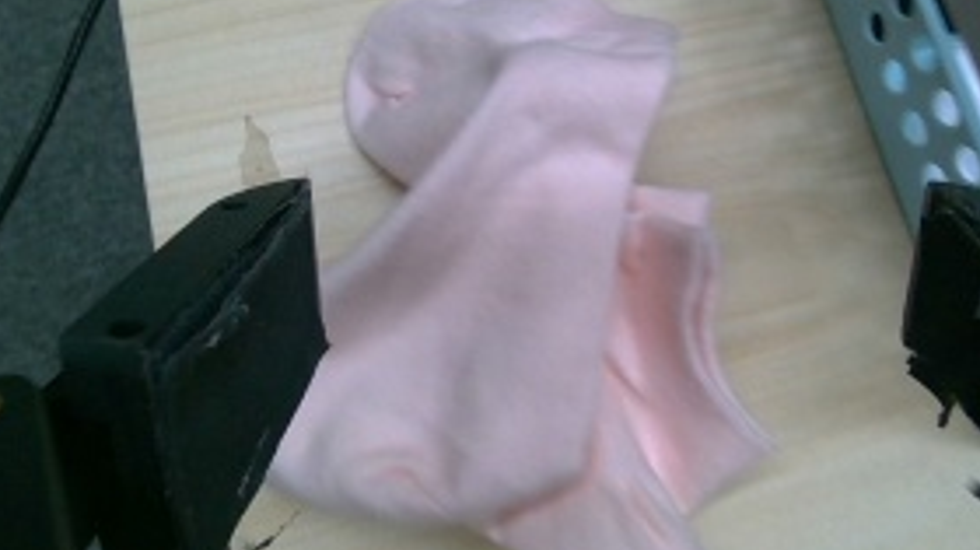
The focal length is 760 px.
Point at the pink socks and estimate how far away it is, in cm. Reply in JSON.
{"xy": [537, 289], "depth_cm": 19.2}
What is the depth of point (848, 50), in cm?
22.7
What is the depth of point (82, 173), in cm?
83.0
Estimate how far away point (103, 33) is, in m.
0.873
